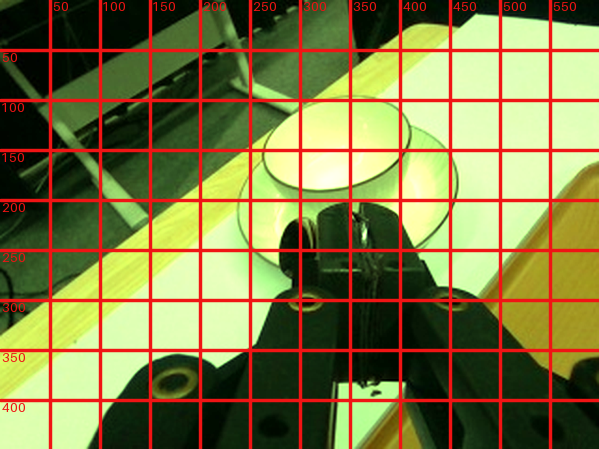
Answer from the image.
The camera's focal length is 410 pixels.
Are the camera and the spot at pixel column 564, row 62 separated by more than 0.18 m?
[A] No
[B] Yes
B
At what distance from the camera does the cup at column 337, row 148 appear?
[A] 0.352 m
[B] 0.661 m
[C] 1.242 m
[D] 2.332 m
A
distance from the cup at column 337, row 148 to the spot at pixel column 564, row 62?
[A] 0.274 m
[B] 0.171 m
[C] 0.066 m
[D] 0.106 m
A
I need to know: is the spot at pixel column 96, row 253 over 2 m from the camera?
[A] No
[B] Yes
A
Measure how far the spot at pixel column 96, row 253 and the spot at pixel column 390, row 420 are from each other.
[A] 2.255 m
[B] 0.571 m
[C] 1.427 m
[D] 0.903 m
C
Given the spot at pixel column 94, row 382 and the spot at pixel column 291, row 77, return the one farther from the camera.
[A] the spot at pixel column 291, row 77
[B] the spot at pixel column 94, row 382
A
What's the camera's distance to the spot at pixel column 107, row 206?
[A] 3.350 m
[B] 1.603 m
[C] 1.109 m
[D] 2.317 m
B
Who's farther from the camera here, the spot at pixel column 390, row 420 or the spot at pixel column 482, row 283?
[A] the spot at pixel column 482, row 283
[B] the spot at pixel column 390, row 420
A
